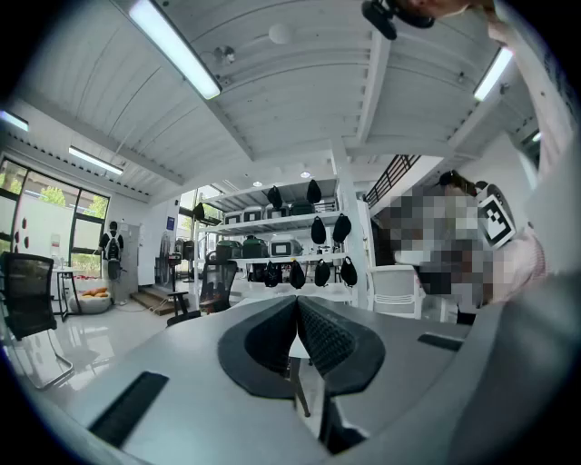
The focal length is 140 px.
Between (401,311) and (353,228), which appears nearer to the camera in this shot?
(401,311)

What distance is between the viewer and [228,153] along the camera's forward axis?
222.8 centimetres

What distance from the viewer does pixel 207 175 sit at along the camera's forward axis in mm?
2573

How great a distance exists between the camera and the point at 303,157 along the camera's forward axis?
2166mm

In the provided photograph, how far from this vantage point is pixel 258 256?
157.7 centimetres

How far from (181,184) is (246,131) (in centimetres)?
212.9

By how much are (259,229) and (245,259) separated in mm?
590

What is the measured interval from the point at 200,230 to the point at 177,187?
2214 mm

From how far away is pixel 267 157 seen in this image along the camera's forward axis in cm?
224.6

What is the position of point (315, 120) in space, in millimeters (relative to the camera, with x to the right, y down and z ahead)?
(318, -1650, 1704)

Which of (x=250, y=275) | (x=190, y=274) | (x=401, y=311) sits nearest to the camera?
(x=401, y=311)

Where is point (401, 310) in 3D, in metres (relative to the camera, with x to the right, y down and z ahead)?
(0.931, 0.688, 0.906)

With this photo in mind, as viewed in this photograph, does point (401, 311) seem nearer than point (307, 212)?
Yes

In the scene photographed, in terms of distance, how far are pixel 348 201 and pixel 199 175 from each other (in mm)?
3114

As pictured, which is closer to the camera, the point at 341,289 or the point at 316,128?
the point at 341,289

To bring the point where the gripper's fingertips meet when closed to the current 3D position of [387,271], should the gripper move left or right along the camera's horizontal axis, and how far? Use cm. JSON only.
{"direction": "right", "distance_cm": 80.1}

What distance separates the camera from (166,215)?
3.621m

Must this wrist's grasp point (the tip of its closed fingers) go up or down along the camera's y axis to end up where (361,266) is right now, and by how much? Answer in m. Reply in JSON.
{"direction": "down", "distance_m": 0.312}

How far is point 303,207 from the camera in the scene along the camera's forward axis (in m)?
1.615

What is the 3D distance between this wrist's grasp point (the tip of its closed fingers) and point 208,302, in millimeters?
1155

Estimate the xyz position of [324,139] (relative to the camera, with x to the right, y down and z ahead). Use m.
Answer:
(0.524, -1.579, 2.078)

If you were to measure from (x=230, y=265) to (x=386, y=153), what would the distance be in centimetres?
291.4

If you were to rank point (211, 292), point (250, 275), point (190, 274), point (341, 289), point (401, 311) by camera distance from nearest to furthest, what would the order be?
point (401, 311) → point (211, 292) → point (341, 289) → point (250, 275) → point (190, 274)

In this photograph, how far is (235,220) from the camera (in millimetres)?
1751

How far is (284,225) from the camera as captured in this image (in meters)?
1.777

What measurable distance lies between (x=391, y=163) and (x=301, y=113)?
170.70 inches

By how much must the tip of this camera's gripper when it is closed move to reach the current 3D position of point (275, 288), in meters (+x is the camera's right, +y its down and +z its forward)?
(-0.242, 0.673, 1.533)
